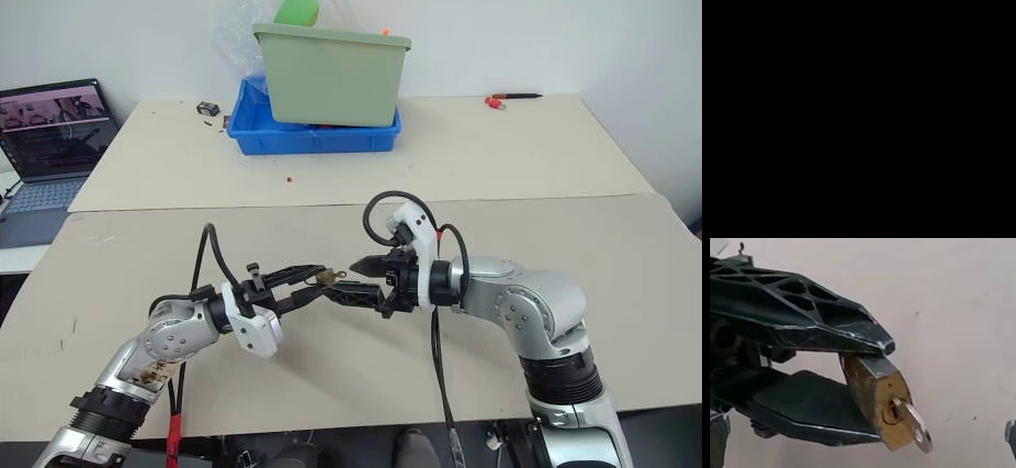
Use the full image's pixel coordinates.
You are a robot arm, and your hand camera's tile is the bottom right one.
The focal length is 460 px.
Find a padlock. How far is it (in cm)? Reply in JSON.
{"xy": [875, 393], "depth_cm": 12.3}
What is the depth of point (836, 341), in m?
0.127
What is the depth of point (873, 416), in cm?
13.0
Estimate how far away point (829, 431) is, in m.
0.138
